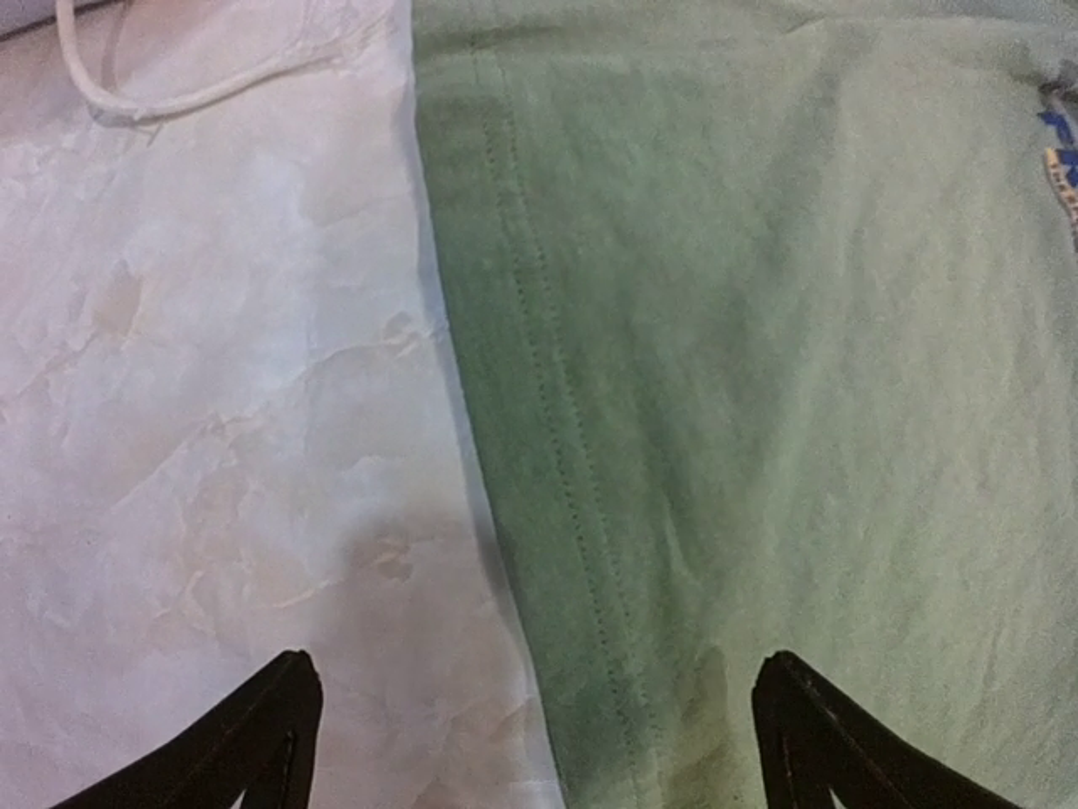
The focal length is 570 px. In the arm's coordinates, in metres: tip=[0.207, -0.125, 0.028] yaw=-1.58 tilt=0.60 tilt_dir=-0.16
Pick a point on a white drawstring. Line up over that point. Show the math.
White drawstring: at (300, 54)
Spot straight below the gripper: (524, 654)
Gap right in the picture: about -0.065 m
Gap up in the picture: about 0.154 m
Picture right, in the arm's axes = (cos(yaw), sin(yaw)) = (cos(-1.58), sin(-1.58)) = (-0.009, -1.000)
Picture up, in the arm's axes = (-sin(yaw), cos(yaw)) = (1.000, -0.009)
Move = gap right * picture right + gap up * picture up = -0.065 * (-0.009, -1.000) + 0.154 * (1.000, -0.009) = (0.155, 0.064) m
New position = tip + move = (0.207, -0.125) + (0.155, 0.064) = (0.362, -0.061) m
Distance to move = sqrt(0.155^2 + 0.064^2) = 0.168 m
Lined up to begin with (within 0.02 m)? 0.168 >= 0.02, so no
